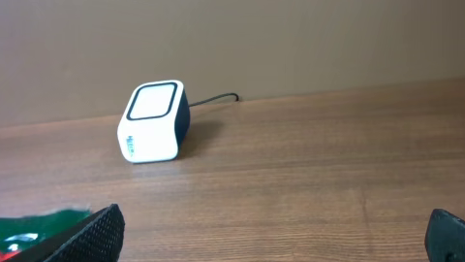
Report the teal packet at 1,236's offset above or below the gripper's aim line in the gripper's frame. 22.3 centimeters down
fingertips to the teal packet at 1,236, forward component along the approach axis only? roughly 20.1 centimeters
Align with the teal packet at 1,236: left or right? left
